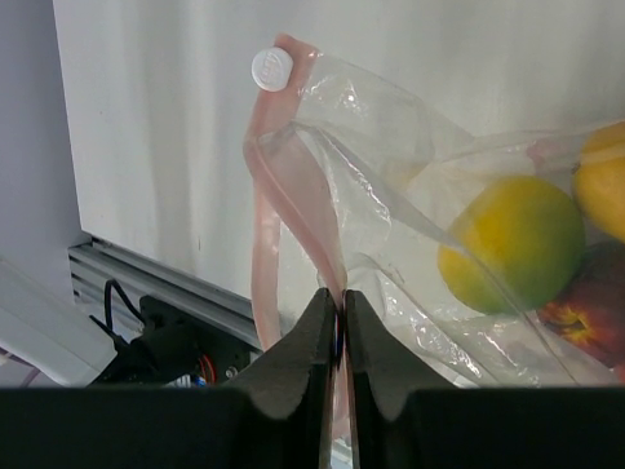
Relative to my gripper, is the green-yellow fruit at x=522, y=226 on the left or the right?
Right
Need depth of the green-yellow fruit at x=522, y=226 from the camera. No need to be exact.
27 cm
